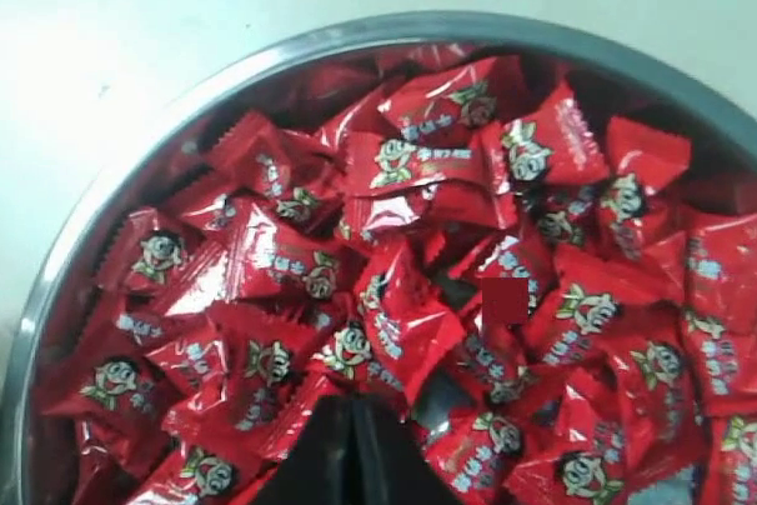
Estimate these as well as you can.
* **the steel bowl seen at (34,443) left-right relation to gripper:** left
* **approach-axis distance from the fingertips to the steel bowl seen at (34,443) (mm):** 53
